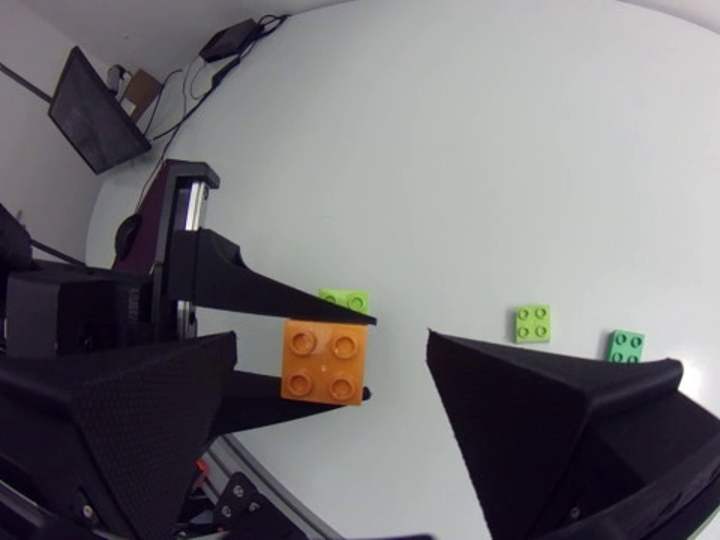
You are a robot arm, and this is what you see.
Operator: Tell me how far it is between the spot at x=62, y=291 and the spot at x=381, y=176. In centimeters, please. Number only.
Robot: 38
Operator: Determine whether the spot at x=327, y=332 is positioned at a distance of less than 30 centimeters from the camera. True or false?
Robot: True.
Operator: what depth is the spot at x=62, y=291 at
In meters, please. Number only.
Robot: 0.07
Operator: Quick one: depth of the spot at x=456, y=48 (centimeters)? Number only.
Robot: 43
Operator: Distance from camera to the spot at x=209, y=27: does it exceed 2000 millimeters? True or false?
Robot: False.
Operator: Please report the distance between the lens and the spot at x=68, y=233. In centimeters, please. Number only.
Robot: 166
